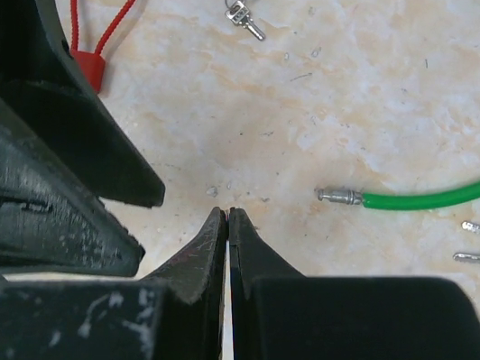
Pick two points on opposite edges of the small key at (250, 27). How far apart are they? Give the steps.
Physical span: about 4.0 cm
Endpoints: (232, 6), (261, 40)
Span in pixels = sqrt((261 - 232)^2 + (40 - 6)^2) = 45 px
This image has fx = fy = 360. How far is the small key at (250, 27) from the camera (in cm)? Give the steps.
Depth = focal length * physical span / span in pixels = 360 * 4.0 / 45 = 32.0 cm
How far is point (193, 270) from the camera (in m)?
0.083
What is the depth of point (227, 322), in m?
0.078
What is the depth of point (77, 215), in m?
0.110
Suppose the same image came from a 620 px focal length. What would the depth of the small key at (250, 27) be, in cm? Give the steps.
Depth = focal length * physical span / span in pixels = 620 * 4.0 / 45 = 55.1 cm
